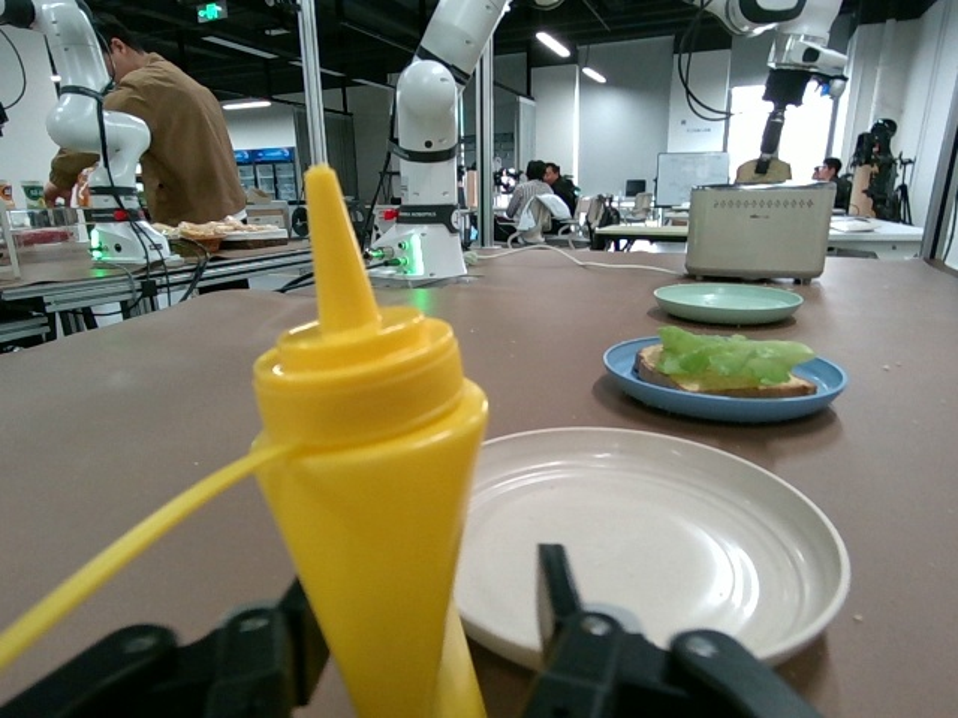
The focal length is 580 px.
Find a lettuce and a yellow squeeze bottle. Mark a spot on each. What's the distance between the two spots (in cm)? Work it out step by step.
Lettuce: pixel (720, 362), depth ~ 45.7 cm
Yellow squeeze bottle: pixel (364, 389), depth ~ 8.7 cm
Gap in the image plane ~ 20.6 cm
Depth gap = 45.7 - 8.7 = 37.0 cm
Total distance = sqrt(gap in the image plane**2 + depth gap**2) = sqrt(20.6**2 + 37.0**2) = 42.3 cm
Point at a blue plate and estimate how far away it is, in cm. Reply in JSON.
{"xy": [830, 377], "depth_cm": 48.0}
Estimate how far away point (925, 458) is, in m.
0.377
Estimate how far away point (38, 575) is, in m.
0.271
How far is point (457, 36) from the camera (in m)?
1.014
